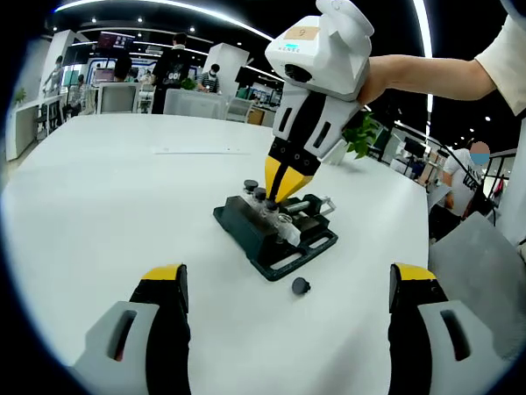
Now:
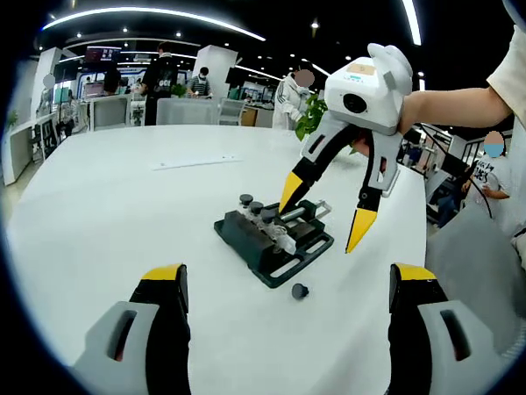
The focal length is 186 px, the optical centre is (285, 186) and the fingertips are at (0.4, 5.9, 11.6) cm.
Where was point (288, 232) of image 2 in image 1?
[293, 221]
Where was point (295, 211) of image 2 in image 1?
[299, 204]
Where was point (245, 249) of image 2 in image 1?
[245, 238]
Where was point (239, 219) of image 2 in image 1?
[242, 205]
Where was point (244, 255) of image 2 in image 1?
[243, 244]
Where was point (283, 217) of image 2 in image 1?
[287, 208]
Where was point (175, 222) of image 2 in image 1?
[174, 206]
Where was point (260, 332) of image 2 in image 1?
[256, 327]
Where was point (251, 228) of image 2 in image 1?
[253, 215]
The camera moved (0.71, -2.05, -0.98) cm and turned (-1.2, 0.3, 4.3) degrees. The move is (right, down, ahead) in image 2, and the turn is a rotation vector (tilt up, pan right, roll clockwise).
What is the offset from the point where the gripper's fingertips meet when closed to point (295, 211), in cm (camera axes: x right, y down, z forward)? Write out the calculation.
Match in image 1: (299, 204)
Lens distortion: small
With the camera's turn undone = (299, 204) rotated by (1.2, -0.3, -4.3) degrees = (299, 199)
Disparity in y = 199 - 211 = -12 px
Pixels from centre = 199 - 186 = 13 px
Depth = (focal length * move down - pixels from centre * move ahead) / disparity = (186 * (-2.05) - 13 * (-0.98)) / (-12) = (-381.3 - (-12.74)) / (-12) = -368.56 / (-12) = 30.7 cm
Right of the camera: about 1.8 cm
Down from the camera: about 4.1 cm
From the fingertips = (right, down, depth) - fingertips = (1.8, 4.1, 30.7) - (0.4, 5.9, 11.6) = (1.4, -1.8, 19.1) cm
Is that point where the fingertips would close? no
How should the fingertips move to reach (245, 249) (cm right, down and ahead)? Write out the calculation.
Match in image 1: (245, 238)
Lens distortion: too large to triangulate
Depth: about 21.3 cm
Right of the camera: about -4.8 cm
Down from the camera: about 7.7 cm
From the fingertips = (right, down, depth) - fingertips = (-4.8, 7.7, 21.3) - (0.4, 5.9, 11.6) = (-5.2, 1.8, 9.7) cm
Is that point where the fingertips would close? no
